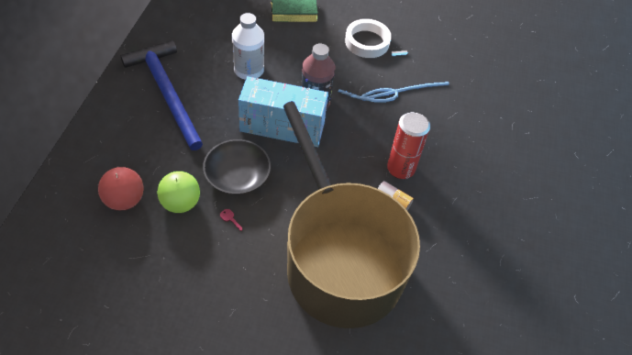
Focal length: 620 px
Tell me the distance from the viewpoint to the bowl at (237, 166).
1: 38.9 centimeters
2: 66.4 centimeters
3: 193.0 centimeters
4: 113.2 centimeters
4: 113.2 centimeters
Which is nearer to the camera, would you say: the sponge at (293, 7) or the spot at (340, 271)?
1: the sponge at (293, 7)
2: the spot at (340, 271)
2: the spot at (340, 271)
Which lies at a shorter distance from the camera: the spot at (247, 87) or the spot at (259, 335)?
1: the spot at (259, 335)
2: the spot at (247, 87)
1: the spot at (259, 335)
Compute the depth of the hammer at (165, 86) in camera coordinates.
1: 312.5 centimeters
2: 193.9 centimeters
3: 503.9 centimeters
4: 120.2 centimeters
4: 120.2 centimeters
